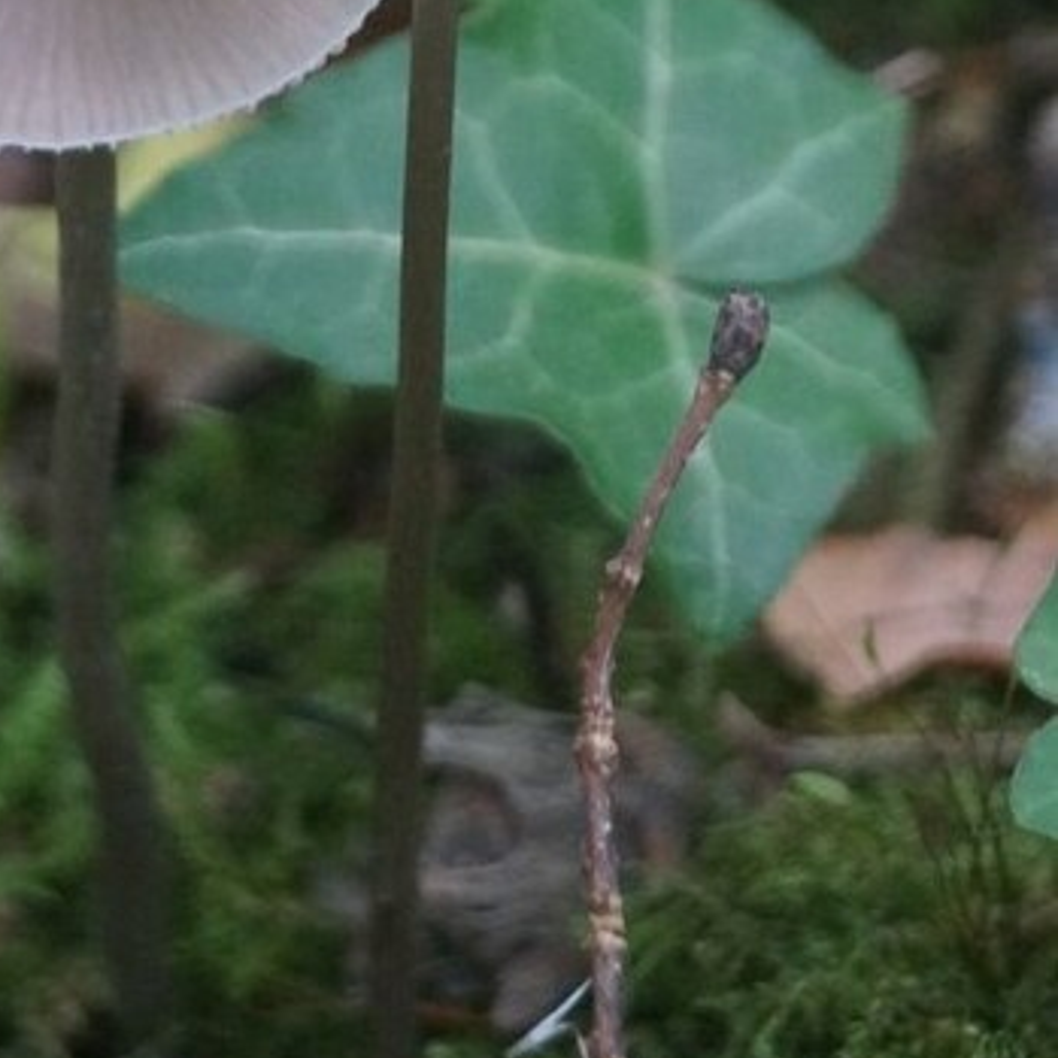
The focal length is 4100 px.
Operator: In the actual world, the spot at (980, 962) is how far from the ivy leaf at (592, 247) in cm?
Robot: about 5.2cm
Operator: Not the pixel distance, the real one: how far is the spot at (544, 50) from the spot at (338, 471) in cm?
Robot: about 5.6cm
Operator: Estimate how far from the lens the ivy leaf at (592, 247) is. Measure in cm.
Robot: about 26.0cm
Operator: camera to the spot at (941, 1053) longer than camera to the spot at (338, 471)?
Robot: no
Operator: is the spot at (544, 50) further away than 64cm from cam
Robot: no
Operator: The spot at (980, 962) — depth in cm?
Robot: about 23.8cm
